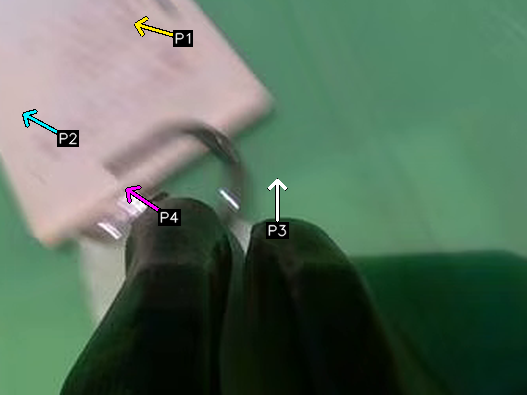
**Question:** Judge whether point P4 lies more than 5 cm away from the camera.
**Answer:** yes

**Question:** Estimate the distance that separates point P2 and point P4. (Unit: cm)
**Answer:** 3.0 cm

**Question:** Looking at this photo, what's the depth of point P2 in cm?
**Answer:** 12.8 cm

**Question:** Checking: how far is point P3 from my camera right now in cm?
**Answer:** 12.9 cm

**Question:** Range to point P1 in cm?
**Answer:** 13.1 cm

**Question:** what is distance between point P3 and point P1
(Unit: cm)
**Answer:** 4.4 cm

